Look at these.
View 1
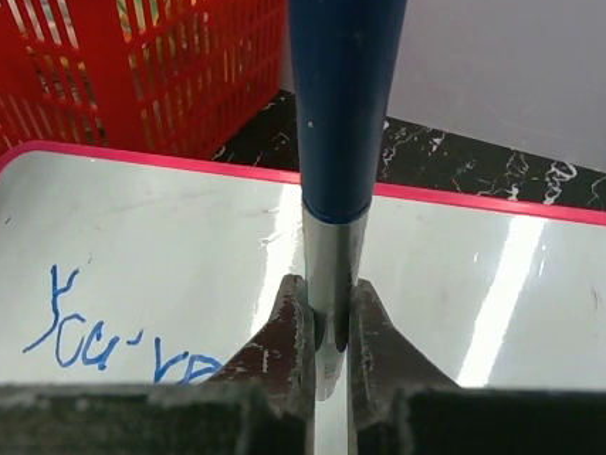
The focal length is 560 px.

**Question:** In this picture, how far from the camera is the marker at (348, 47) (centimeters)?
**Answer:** ~5.5 centimeters.

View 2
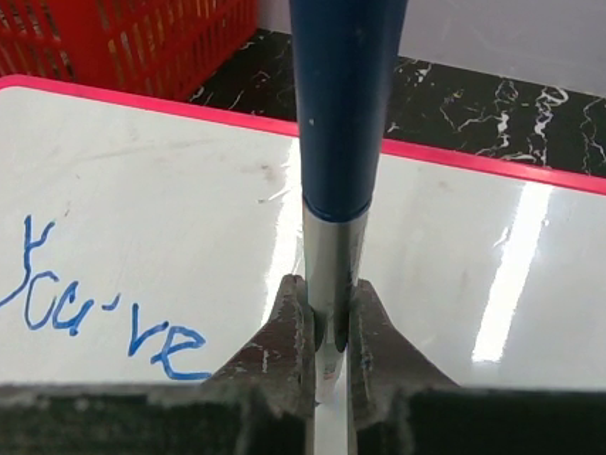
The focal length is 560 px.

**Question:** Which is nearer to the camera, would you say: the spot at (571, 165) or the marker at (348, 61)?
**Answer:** The marker at (348, 61).

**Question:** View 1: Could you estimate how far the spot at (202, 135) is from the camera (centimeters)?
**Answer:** ~53.6 centimeters.

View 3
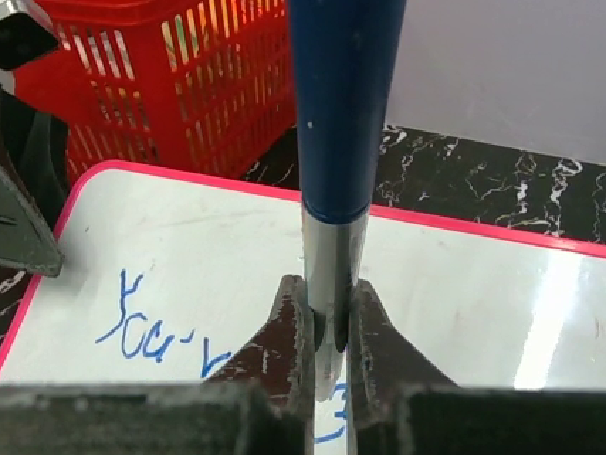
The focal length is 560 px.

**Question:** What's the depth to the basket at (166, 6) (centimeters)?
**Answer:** ~41.8 centimeters.

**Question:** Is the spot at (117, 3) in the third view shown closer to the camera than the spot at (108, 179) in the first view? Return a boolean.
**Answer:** False

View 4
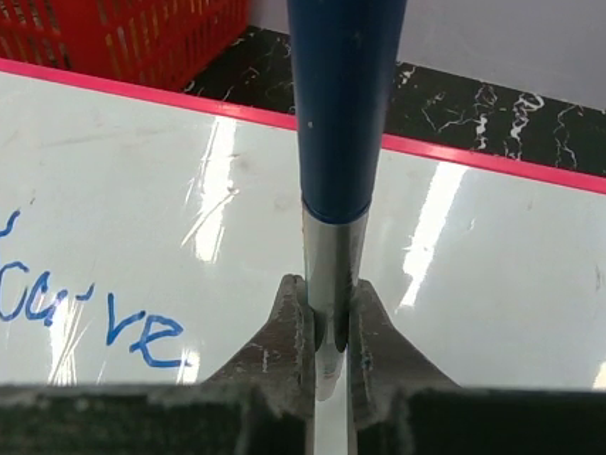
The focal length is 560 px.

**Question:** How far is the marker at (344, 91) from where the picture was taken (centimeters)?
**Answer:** ~6.0 centimeters.

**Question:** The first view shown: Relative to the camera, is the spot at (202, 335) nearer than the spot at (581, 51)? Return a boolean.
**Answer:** True

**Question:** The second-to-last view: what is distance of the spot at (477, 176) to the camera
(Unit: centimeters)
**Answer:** ~59.5 centimeters.

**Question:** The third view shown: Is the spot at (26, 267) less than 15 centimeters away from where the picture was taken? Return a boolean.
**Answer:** False

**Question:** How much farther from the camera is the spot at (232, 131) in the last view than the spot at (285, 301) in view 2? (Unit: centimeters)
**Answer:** 10.7 centimeters.

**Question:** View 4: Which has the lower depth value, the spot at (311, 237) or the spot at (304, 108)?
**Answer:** The spot at (304, 108).

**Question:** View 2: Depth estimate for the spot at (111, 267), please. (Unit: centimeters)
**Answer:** ~23.1 centimeters.

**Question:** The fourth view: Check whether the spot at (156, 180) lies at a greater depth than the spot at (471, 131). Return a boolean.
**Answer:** False

